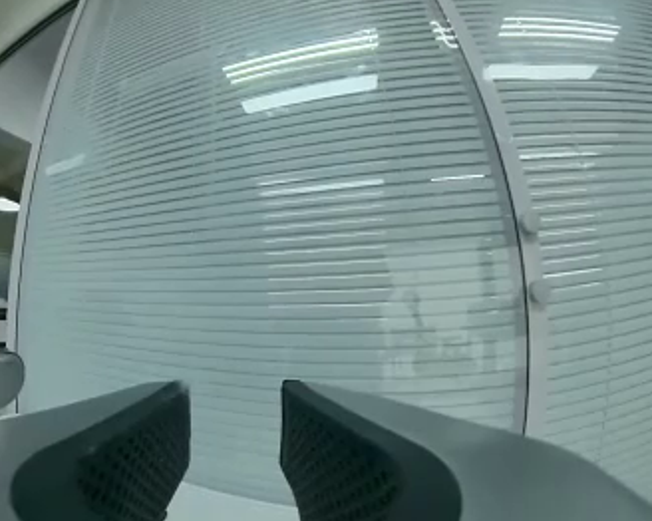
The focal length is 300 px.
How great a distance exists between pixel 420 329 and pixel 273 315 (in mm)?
220

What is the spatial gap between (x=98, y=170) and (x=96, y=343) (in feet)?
1.34

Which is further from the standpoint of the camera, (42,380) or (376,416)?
(42,380)

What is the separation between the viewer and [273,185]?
496 millimetres

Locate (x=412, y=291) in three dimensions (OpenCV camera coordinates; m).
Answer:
(0.127, 0.045, 0.452)

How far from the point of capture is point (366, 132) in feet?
1.61

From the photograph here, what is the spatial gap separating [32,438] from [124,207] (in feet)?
2.00

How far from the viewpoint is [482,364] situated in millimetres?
429

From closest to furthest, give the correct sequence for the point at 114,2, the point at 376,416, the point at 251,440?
the point at 376,416 → the point at 251,440 → the point at 114,2

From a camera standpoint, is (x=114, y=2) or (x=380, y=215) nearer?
(x=380, y=215)

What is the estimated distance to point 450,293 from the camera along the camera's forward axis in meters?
0.45

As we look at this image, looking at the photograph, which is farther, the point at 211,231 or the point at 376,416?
the point at 211,231

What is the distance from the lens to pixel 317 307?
462 millimetres

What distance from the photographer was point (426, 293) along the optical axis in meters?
0.45

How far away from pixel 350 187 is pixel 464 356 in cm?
30.3

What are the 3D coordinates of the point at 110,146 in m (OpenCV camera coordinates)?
(-0.498, -0.275, 0.551)

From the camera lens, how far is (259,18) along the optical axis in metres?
0.56

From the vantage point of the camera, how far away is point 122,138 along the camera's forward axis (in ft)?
1.81

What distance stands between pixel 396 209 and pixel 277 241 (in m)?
0.19

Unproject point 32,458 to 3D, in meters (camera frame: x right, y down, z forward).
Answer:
(-0.062, 0.049, 0.040)

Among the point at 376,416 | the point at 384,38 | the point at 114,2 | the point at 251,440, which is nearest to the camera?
the point at 376,416

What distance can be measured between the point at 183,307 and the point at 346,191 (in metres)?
0.34

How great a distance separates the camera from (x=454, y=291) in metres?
0.45
